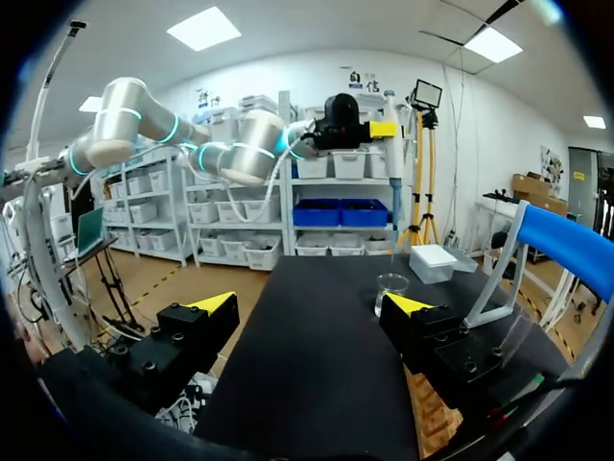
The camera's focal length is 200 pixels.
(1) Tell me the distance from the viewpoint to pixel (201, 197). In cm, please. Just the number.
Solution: 238.0
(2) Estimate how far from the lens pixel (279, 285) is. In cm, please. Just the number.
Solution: 52.4
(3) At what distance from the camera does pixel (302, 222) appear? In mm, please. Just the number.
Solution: 1819
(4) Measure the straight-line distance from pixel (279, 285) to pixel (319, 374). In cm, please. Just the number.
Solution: 29.2
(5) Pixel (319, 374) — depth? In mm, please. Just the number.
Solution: 260
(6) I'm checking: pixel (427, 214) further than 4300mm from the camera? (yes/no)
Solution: No
